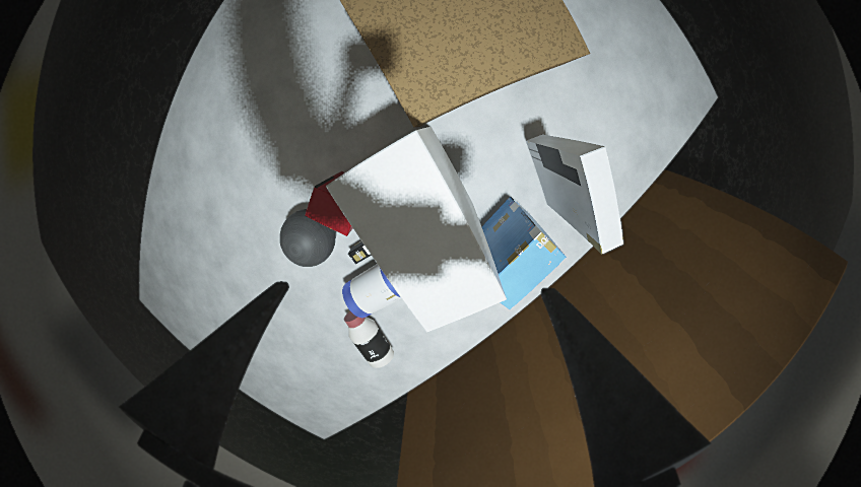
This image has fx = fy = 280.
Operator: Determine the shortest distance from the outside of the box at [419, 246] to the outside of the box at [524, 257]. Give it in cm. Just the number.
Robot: 3.0
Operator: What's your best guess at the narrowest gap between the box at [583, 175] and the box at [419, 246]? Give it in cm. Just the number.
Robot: 9.0
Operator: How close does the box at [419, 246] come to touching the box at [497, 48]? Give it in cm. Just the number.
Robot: 0.6
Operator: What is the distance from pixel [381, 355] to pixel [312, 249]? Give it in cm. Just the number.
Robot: 20.2
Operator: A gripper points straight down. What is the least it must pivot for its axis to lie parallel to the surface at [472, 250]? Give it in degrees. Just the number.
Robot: 89
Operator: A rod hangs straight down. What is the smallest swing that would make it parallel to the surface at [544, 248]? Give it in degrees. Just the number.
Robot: 90
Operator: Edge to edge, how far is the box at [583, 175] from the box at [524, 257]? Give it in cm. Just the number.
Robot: 2.6
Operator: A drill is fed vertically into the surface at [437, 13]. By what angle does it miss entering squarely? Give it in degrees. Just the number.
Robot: 0
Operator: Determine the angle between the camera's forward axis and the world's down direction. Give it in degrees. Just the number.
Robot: 24
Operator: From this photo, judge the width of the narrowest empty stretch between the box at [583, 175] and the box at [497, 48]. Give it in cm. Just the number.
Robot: 6.9
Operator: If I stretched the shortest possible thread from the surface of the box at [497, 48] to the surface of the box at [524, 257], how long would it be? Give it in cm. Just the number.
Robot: 12.5
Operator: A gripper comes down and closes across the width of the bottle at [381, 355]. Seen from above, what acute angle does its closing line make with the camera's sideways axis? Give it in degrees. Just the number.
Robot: 26
